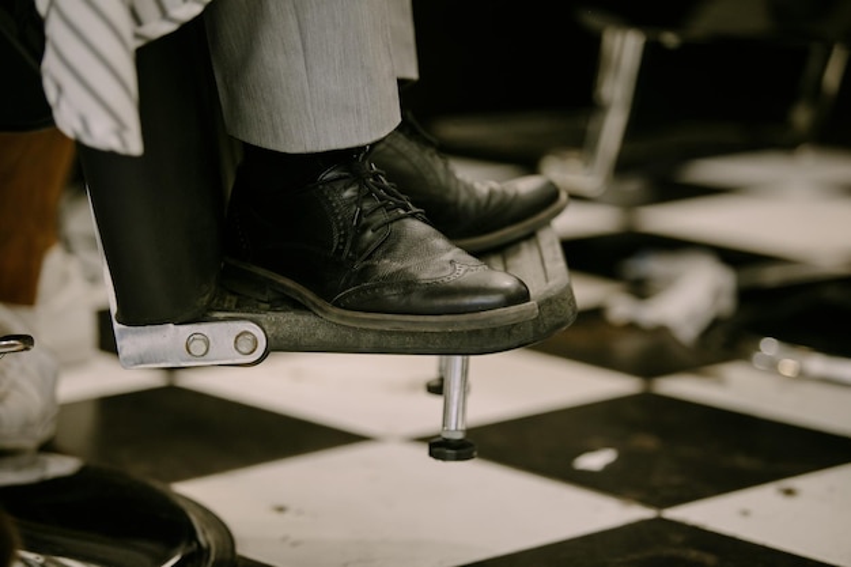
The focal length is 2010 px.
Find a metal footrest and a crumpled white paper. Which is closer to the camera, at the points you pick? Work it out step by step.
Metal footrest: at (317, 333), depth ≈ 170.0 cm
Crumpled white paper: at (676, 293), depth ≈ 289.8 cm
Depths: 170.0 < 289.8
Answer: metal footrest
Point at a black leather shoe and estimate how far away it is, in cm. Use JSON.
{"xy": [362, 257], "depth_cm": 171.3}
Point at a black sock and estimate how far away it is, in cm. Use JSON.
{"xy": [287, 167], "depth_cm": 173.8}
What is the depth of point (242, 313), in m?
1.709
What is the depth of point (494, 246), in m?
1.910
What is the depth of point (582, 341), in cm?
267.5
